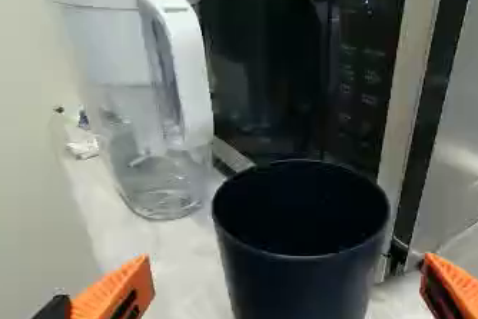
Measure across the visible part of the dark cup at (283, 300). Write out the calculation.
Physical size ≈ 7.1 cm
Endpoints: (233, 311), (372, 283)
Size in pixels = √((372 - 233)² + (311 - 283)²) = 142 px
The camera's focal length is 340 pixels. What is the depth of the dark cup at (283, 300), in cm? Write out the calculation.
Distance from the camera = focal length × physical size / size in pixels = 340 × 7.1 / 142 = 17.0 cm
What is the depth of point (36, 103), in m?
0.649
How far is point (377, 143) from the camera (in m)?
0.249
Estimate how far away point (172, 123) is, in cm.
34.8
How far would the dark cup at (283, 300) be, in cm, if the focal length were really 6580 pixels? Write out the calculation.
Distance from the camera = focal length × physical size / size in pixels = 6580 × 7.1 / 142 = 329.0 cm
